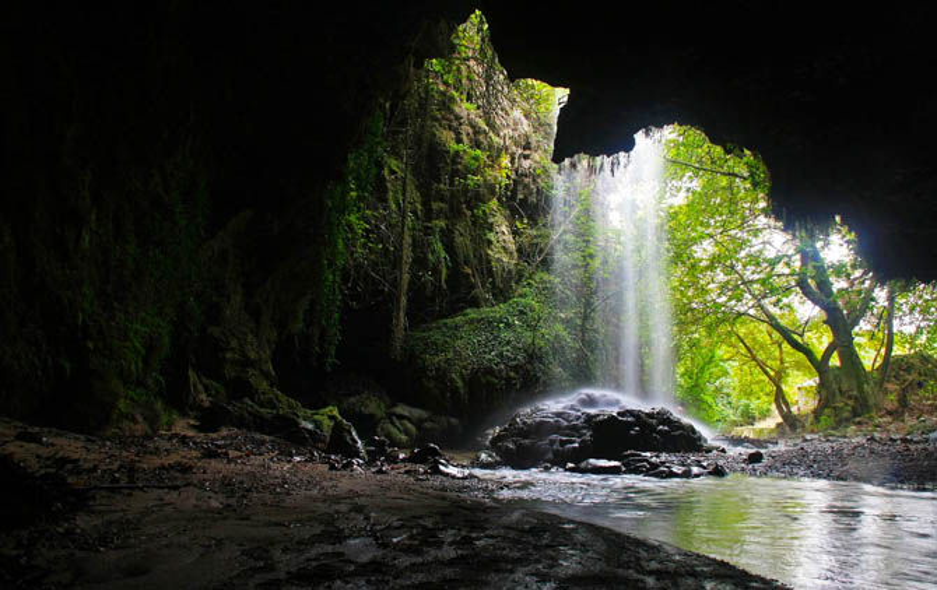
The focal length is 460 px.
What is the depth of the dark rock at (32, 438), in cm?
343.6
